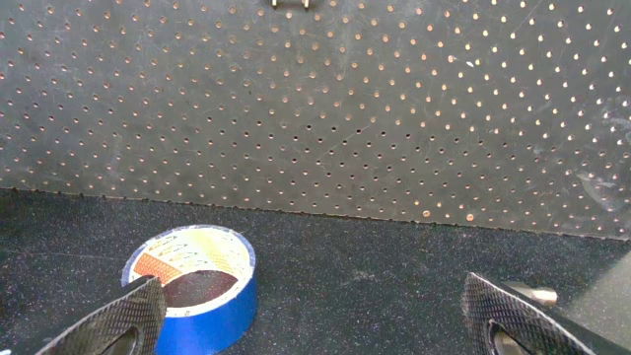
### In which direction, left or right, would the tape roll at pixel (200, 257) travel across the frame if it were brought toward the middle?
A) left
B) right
B)

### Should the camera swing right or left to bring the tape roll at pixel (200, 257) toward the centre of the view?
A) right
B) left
B)

